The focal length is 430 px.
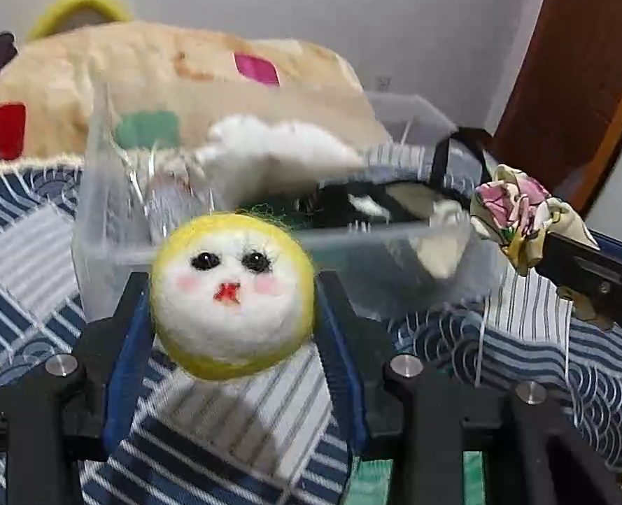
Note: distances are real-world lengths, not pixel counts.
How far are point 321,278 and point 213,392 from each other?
107mm

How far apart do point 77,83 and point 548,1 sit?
7.393 ft

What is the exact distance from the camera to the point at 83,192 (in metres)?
0.158

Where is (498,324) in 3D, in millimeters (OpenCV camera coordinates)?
(126, 51, 268)

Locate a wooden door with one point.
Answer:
(606, 4)

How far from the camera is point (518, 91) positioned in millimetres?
2050

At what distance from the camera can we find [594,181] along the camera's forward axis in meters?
1.177

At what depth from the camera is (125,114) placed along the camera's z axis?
0.834ft

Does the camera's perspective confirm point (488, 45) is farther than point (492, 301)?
Yes

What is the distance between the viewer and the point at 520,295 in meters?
0.285

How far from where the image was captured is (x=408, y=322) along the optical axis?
0.824 feet

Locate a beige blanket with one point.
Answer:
[180, 81]

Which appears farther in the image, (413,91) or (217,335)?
(413,91)

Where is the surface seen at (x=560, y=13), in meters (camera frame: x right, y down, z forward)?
(1.343, -1.109, 1.683)

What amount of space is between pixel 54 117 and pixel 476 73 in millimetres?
2110

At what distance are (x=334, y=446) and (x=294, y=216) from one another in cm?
12.9

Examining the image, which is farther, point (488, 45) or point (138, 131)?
point (488, 45)

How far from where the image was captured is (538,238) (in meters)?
0.162

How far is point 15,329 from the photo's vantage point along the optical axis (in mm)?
181

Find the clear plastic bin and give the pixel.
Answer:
[124,256]
